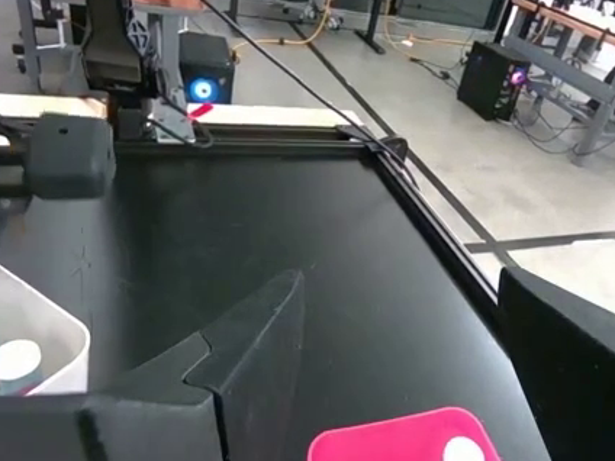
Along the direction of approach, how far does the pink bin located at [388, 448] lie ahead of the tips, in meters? 0.143 m
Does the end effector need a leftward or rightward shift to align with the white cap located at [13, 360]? left
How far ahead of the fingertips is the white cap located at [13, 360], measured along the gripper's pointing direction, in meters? 0.150 m
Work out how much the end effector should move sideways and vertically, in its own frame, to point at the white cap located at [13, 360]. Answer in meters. 0.238 m to the left, 0.139 m down
